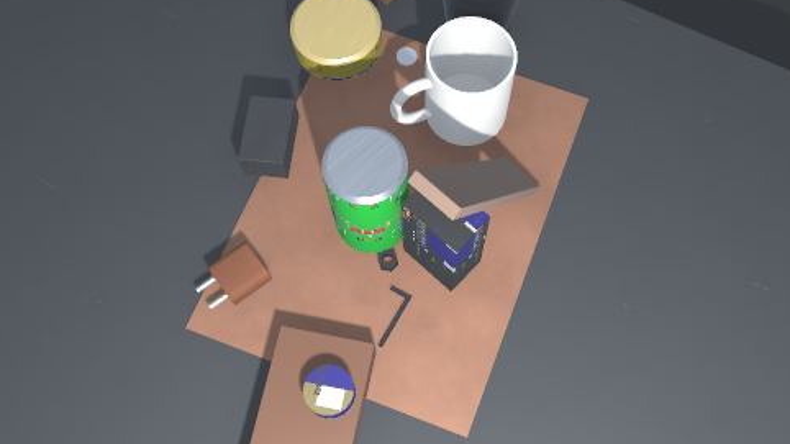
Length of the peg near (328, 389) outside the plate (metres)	0.020
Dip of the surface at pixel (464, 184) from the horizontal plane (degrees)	54
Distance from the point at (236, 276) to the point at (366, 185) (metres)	0.157
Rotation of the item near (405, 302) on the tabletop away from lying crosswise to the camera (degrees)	60
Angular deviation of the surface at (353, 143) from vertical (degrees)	90
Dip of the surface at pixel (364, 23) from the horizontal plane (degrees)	0
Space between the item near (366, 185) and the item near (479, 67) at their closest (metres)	0.049
